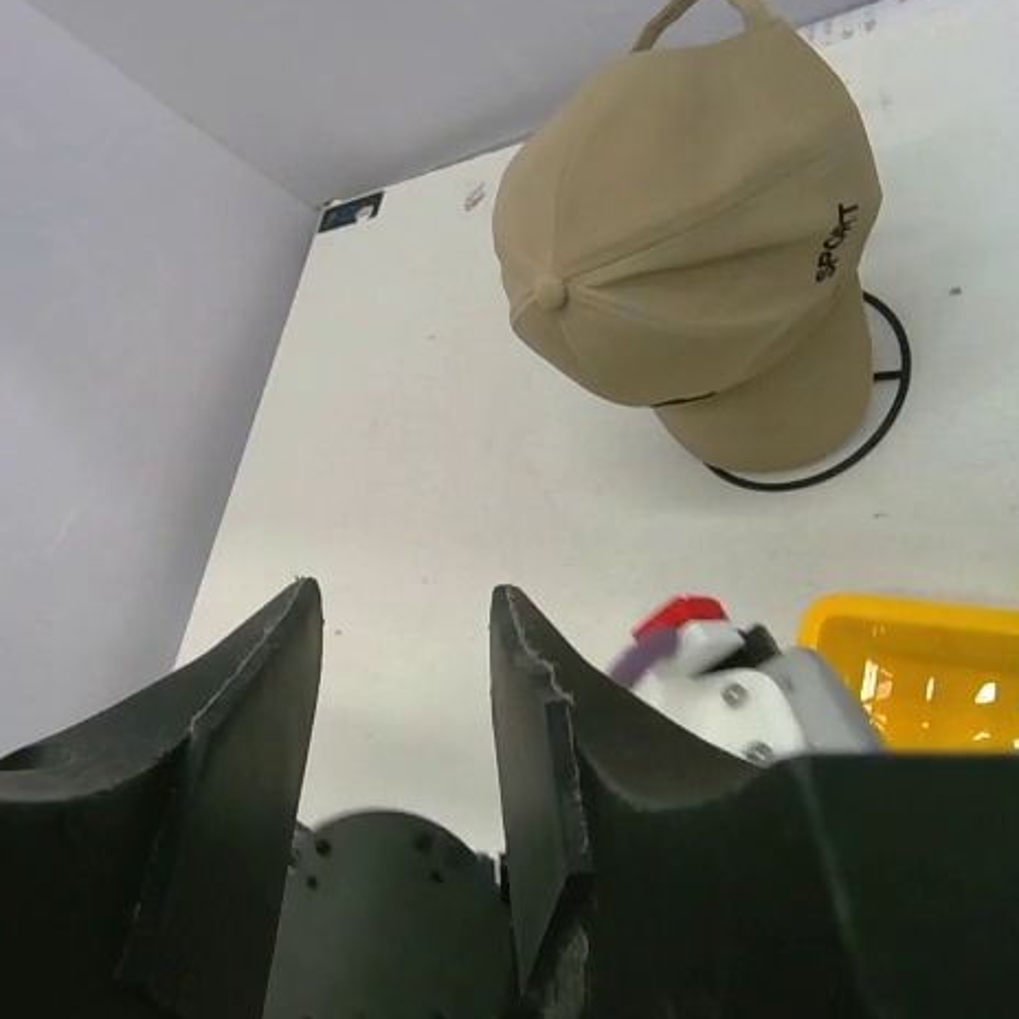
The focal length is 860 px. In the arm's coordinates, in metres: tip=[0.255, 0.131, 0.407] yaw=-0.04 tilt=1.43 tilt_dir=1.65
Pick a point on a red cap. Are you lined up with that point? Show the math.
Red cap: pixel (690, 607)
Spot straight below the gripper: (973, 843)
Error right in the picture ≈ 0.012 m (as if seen from straight overhead; perspective puts the point's pixel left of the landing spot)
Error up in the picture ≈ 0.025 m
Picture right, in the arm's axes = (cos(yaw), sin(yaw)) = (cos(-0.04), sin(-0.04)) = (0.999, -0.040)
Picture up, in the arm's axes = (-sin(yaw), cos(yaw)) = (0.040, 0.999)
Move = error right × picture right + error up × picture up = 0.012 × (0.999, -0.040) + 0.025 × (0.040, 0.999) = (0.013, 0.024) m
Goal = tip + move = (0.255, 0.131) + (0.013, 0.024) = (0.268, 0.155) m
Length of the move = √(0.013² + 0.024²) = 0.027 m
Lined up (within 0.02 m)? 0.027 ≥ 0.02, so no
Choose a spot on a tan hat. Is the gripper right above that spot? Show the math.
Tan hat: pixel (686, 216)
Spot straight below the gripper: (973, 843)
Error right in the picture ≈ 0.002 m
Error up in the picture ≈ 0.227 m
Picture right, in the arm's axes = (cos(yaw), sin(yaw)) = (cos(-0.04), sin(-0.04)) = (0.999, -0.040)
Picture up, in the arm's axes = (-sin(yaw), cos(yaw)) = (0.040, 0.999)
Move = error right × picture right + error up × picture up = 0.002 × (0.999, -0.040) + 0.227 × (0.040, 0.999) = (0.011, 0.227) m
Goal = tip + move = (0.255, 0.131) + (0.011, 0.227) = (0.266, 0.358) m
Length of the move = √(0.011² + 0.227²) = 0.227 m
Lined up (within 0.02 m)? 0.227 ≥ 0.02, so no
